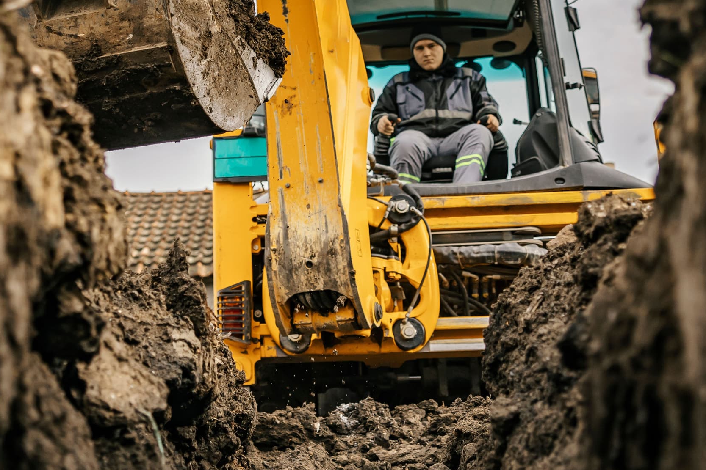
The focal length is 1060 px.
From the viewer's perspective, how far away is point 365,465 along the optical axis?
3995 mm

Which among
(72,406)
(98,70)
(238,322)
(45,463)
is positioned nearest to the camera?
(45,463)

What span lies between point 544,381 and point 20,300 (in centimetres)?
125

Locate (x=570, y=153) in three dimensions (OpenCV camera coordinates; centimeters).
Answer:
(133, -51, 670)

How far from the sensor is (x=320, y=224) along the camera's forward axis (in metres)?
4.74

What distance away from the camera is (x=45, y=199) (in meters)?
1.65

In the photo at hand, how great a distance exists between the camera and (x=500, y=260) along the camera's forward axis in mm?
6033

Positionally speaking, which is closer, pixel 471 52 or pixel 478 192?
pixel 478 192

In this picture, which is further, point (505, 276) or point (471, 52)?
point (471, 52)

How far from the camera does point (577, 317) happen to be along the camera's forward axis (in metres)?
2.07

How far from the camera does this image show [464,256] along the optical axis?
605 centimetres

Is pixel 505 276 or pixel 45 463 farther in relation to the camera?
pixel 505 276

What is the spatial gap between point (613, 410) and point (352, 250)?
330 centimetres

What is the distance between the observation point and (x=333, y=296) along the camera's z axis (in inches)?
190

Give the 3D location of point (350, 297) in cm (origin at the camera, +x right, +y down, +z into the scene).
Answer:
(-2, 28, 482)

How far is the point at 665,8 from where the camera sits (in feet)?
5.05

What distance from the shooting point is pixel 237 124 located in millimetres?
3561

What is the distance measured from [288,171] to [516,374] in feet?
6.63

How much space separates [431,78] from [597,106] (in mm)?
1202

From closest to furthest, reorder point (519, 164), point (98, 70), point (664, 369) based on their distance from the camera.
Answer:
point (664, 369) < point (98, 70) < point (519, 164)

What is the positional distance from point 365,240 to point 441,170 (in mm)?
1821

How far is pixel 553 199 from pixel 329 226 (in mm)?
1872

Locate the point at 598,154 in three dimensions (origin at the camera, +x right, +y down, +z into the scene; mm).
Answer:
(1572, -531, 7030)
